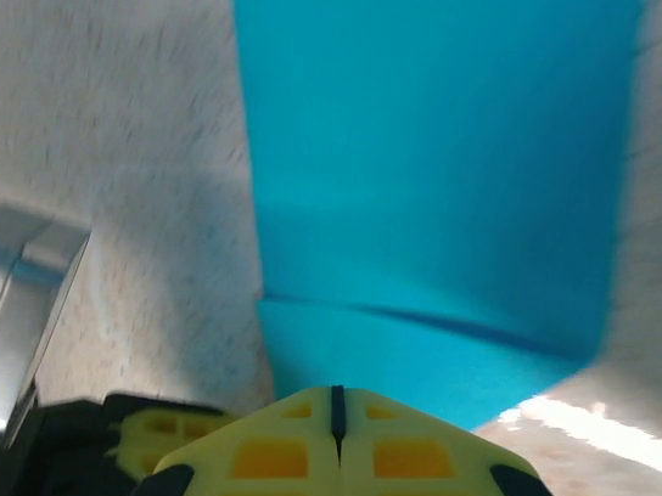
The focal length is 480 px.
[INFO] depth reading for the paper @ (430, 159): 11 cm
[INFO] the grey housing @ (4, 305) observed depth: 10 cm
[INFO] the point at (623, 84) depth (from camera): 8 cm
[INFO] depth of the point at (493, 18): 10 cm
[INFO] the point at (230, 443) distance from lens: 7 cm
